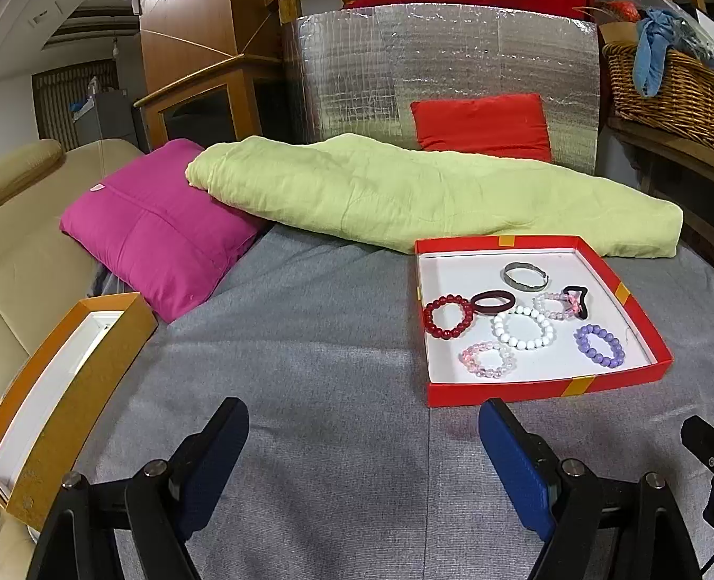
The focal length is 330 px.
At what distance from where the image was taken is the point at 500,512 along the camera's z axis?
0.172 meters

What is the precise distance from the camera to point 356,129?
1.000 metres

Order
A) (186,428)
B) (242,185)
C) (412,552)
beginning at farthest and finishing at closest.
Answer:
1. (242,185)
2. (186,428)
3. (412,552)

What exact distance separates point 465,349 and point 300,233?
1.174 feet

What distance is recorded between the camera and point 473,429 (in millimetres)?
233

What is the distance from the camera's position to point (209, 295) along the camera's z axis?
468 mm

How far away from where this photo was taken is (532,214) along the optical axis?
1.500 ft

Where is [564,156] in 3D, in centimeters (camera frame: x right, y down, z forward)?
(67.7, -45.4, 84.5)

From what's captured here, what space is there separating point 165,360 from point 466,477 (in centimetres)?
36.7

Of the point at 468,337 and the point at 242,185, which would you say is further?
the point at 242,185

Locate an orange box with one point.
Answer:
[60,400]

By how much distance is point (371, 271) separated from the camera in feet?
1.511

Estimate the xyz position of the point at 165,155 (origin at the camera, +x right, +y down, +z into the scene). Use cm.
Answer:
(-41.3, -29.9, 57.1)

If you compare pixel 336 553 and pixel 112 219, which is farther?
pixel 112 219

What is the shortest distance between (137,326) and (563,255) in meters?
0.642

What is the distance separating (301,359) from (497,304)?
0.757 ft

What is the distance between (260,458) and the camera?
0.235 m

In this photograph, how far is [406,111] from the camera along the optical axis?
0.925 metres
